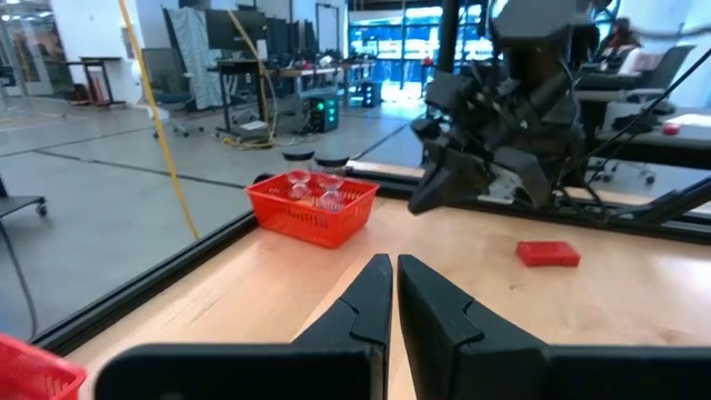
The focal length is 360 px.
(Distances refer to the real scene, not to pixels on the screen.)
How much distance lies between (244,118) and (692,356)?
4.740 m

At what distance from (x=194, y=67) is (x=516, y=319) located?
5247mm

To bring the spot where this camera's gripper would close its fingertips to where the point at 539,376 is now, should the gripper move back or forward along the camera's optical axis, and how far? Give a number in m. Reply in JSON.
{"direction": "back", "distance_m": 0.073}

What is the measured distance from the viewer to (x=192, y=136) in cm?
461.8

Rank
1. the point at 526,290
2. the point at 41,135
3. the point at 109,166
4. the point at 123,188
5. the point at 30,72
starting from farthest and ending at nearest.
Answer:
the point at 30,72
the point at 41,135
the point at 109,166
the point at 123,188
the point at 526,290

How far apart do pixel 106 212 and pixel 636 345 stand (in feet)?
9.810

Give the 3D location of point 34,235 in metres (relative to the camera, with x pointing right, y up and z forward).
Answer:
(-2.010, -0.196, 2.211)

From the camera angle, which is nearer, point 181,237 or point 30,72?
point 181,237

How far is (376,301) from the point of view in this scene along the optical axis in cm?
7.4

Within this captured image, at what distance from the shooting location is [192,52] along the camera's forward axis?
4.623 metres

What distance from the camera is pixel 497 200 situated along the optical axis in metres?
0.553

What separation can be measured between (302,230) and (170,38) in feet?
17.285

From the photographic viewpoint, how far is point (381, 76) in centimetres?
495.9

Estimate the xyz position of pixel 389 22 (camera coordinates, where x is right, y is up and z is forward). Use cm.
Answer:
(40.3, 236.0, 467.6)

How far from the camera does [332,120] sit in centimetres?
458.2

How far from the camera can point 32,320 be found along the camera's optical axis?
1508mm

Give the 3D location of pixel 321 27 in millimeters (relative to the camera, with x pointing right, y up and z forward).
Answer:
(-498, 2381, 4839)

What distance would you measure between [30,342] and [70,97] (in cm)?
673.3

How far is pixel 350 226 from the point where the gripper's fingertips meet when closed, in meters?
0.354

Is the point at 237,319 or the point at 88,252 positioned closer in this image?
the point at 237,319

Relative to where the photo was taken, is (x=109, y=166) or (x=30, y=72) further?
(x=30, y=72)

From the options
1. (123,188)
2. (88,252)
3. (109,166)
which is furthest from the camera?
(109,166)

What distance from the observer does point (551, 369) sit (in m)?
0.035

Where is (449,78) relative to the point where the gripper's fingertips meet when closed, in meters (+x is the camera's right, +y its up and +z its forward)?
(0.075, 0.136, 0.226)

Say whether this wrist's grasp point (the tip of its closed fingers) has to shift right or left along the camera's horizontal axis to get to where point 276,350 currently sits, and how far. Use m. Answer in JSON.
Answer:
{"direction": "left", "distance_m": 0.018}

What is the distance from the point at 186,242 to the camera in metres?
2.131

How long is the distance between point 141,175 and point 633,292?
12.190 feet
